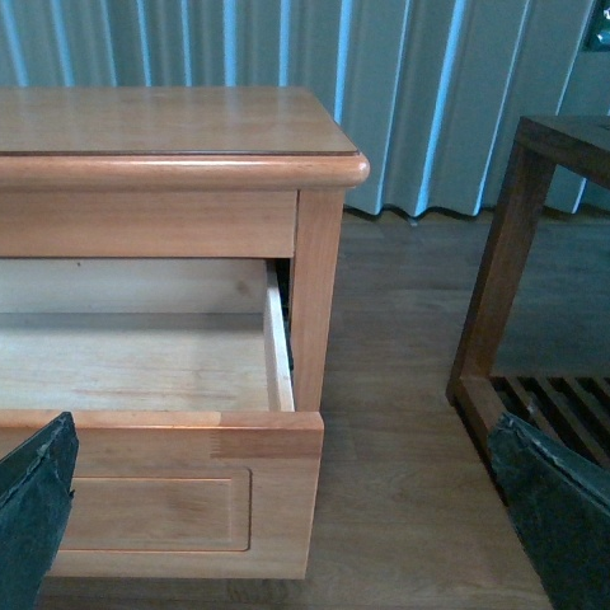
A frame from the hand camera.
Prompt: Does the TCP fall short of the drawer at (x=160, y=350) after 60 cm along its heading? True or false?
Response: false

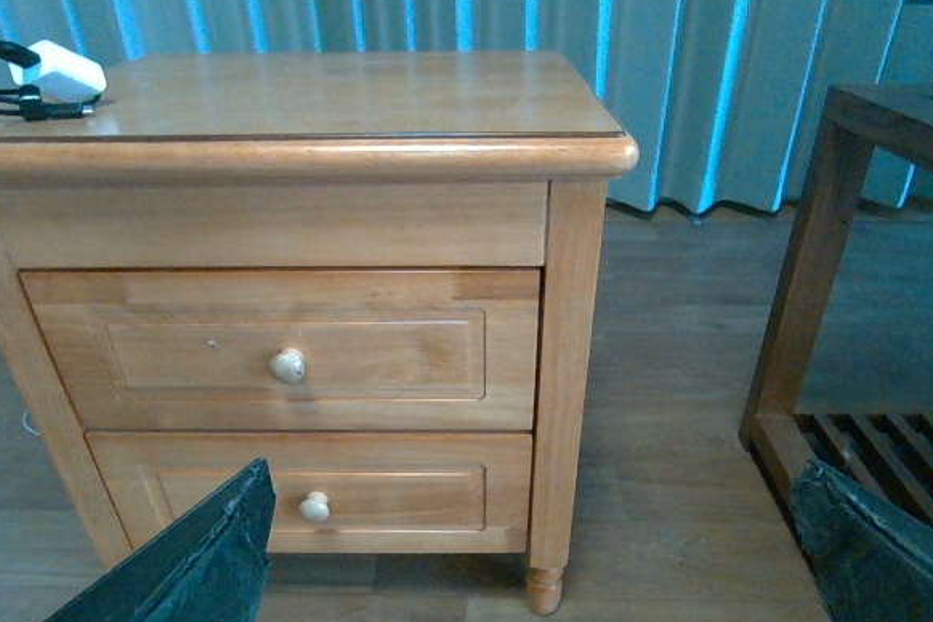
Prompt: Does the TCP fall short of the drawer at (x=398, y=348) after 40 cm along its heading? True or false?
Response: false

